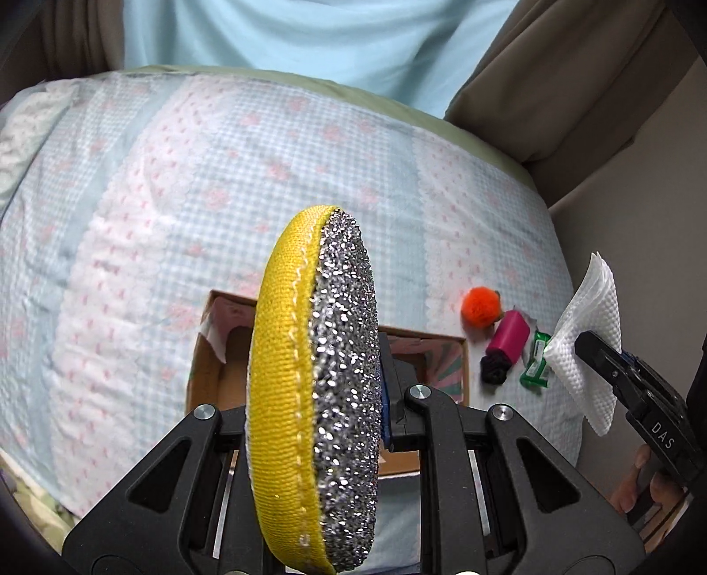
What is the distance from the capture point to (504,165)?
78.1cm

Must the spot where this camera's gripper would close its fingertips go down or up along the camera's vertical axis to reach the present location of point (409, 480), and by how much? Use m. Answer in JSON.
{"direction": "down", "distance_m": 0.302}

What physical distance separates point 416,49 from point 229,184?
2.246 ft

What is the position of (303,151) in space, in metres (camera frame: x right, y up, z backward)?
(-0.113, 0.277, -0.568)

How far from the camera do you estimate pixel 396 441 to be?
0.069 m

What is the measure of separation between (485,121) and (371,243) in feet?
1.813

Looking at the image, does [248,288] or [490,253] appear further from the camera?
[490,253]

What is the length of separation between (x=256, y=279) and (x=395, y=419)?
37.6 centimetres

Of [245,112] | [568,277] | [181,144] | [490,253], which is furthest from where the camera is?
[568,277]

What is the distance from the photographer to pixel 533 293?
0.659 meters

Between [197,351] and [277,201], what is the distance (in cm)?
32.2

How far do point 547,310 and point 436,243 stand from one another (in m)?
0.439

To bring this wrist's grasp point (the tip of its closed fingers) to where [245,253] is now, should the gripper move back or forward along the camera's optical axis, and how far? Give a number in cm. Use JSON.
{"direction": "forward", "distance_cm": 29.0}

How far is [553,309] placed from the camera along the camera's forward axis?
669 millimetres

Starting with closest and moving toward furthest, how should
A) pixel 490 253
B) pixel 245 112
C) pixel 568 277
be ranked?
pixel 245 112, pixel 490 253, pixel 568 277

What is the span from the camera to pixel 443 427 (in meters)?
0.065

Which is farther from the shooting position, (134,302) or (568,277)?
(568,277)

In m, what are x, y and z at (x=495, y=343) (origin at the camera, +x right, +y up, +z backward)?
(0.279, -0.136, -0.468)

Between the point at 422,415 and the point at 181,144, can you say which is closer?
the point at 422,415

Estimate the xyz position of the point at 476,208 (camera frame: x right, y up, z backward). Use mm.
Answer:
(347, 184, -695)

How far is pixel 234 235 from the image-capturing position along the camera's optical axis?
0.425 meters

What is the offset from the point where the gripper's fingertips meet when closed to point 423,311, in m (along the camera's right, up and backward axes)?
(0.135, -0.037, -0.370)

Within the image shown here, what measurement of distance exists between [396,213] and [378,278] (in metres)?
0.176

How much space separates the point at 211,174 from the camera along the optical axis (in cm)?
45.8

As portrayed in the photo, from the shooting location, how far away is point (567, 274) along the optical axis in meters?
0.768

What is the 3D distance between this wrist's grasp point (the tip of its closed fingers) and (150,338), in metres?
0.346

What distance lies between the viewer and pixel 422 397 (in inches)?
3.09
